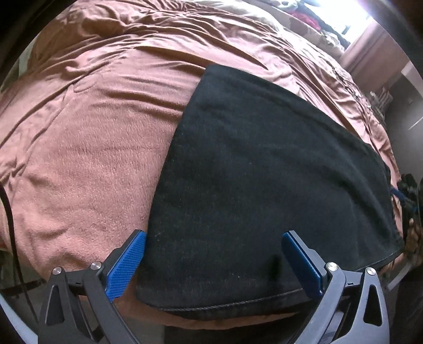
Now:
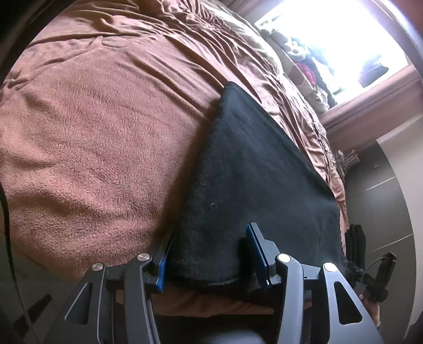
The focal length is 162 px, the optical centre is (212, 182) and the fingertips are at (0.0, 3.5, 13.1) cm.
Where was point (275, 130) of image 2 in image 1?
[278, 96]
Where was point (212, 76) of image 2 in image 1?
[195, 66]
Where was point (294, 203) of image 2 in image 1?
[322, 180]
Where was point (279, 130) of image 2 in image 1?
[285, 95]
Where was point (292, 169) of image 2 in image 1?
[313, 137]
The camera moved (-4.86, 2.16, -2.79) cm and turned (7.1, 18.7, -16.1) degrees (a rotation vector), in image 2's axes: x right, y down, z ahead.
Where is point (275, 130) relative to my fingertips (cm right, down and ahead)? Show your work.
Same point in image 1: (278, 96)
Lens distortion: too large to triangulate
Estimated depth: about 26.6 cm
Right of the camera: about 11.3 cm
Down from the camera: about -9.4 cm
From the fingertips = (right, down, depth) - fingertips = (11.3, -9.4, 26.6) - (0.0, 3.5, 13.1) = (11.3, -12.9, 13.5) cm
Would the fingertips close on that exact spot? no
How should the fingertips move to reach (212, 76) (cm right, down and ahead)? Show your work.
Same point in image 1: (195, 66)
Lens distortion: too large to triangulate
Estimated depth: about 25.3 cm
Right of the camera: about -0.1 cm
Down from the camera: about -19.6 cm
From the fingertips = (right, down, depth) - fingertips = (-0.1, -19.6, 25.3) - (0.0, 3.5, 13.1) = (-0.1, -23.1, 12.2) cm
Would the fingertips close on that exact spot? no
